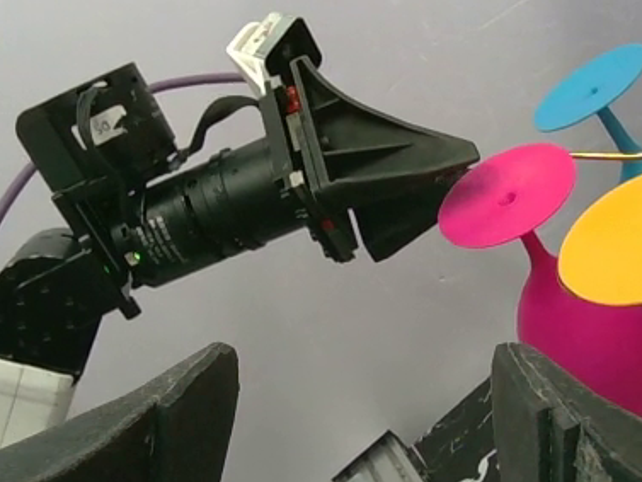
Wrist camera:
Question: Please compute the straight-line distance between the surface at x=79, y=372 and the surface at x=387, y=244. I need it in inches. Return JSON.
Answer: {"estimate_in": 8}

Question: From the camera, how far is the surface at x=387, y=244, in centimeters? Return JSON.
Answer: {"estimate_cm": 38}

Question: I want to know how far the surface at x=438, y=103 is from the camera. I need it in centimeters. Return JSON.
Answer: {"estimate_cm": 75}

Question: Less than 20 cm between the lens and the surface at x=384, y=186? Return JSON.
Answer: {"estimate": false}

